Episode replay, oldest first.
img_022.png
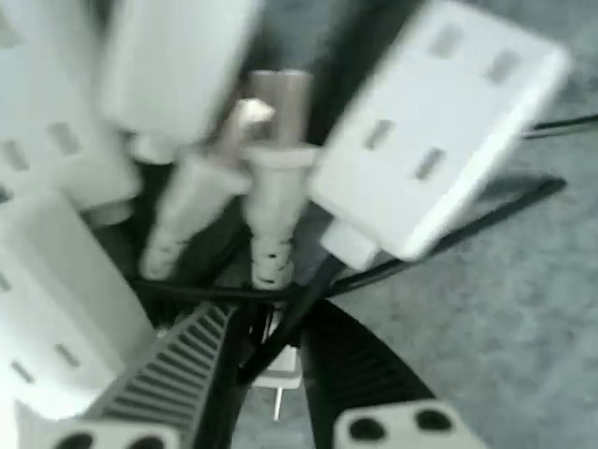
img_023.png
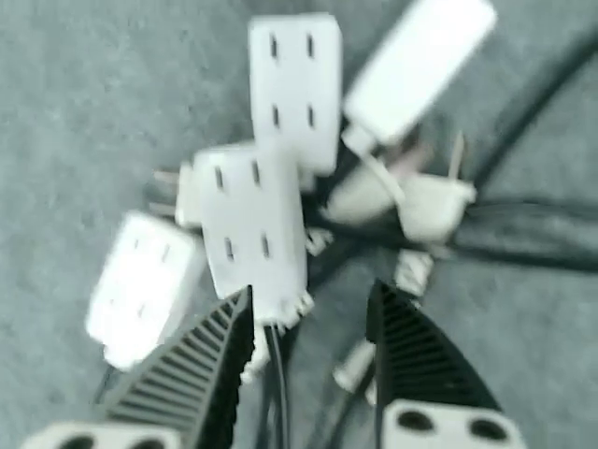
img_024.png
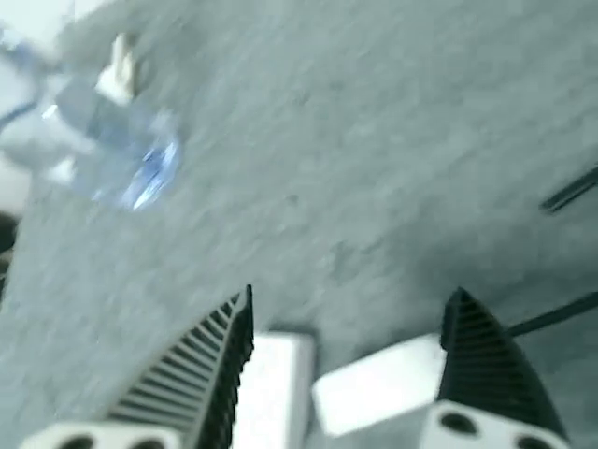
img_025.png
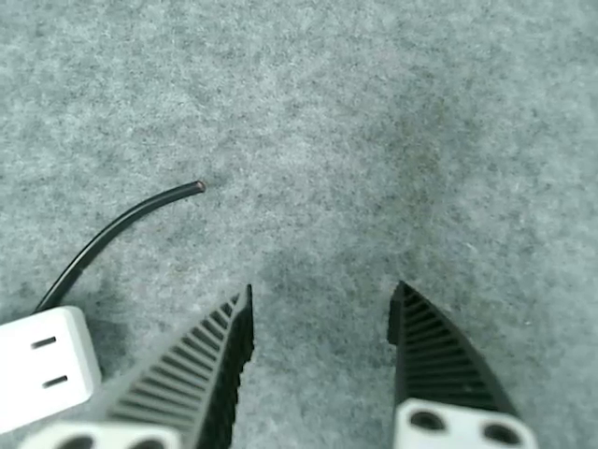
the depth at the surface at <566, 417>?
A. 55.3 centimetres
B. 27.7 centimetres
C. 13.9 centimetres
C
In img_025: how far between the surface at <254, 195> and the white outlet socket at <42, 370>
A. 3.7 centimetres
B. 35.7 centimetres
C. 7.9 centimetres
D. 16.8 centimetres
C
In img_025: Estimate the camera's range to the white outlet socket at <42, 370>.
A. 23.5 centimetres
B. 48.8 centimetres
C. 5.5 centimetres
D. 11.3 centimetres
D
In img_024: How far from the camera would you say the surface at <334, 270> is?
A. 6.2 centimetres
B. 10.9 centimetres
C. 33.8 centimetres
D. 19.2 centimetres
D
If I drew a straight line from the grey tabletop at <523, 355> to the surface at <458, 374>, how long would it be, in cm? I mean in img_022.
2.1 centimetres
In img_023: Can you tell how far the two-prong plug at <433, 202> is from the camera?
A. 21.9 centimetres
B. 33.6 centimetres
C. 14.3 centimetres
C
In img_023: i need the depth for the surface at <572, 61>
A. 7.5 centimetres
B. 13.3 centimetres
B
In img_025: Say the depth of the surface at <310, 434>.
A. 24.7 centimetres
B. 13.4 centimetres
B
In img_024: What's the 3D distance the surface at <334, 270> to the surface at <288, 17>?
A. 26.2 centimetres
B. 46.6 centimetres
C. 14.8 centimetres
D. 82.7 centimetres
C
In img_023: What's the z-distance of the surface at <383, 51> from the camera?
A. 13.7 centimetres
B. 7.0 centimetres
A
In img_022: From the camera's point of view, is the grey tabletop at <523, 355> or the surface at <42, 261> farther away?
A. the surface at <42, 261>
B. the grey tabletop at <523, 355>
B
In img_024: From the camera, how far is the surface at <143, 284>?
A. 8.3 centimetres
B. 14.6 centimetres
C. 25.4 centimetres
C
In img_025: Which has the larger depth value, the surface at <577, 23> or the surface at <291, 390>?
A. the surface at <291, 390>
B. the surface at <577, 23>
B
